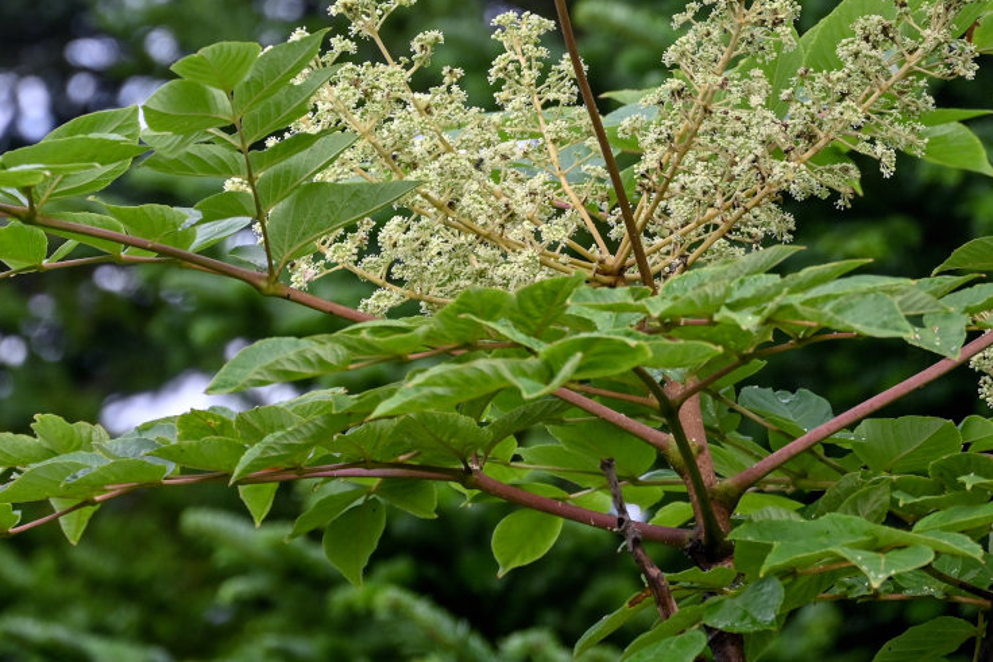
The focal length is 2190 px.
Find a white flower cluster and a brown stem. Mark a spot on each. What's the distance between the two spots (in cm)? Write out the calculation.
White flower cluster: pixel (675, 131), depth ≈ 111.9 cm
Brown stem: pixel (601, 134), depth ≈ 103.5 cm
Difference in the image plane ≈ 4.0 cm
Depth difference = 111.9 - 103.5 = 8.4 cm
Distance = sqrt(difference in the image plane^2 + depth difference^2) = sqrt(4.0^2 + 8.4^2) = 9.3 cm
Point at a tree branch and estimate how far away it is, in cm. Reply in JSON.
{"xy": [856, 414], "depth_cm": 108.7}
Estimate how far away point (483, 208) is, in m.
1.105
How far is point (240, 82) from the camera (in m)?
1.041
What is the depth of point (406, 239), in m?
1.105
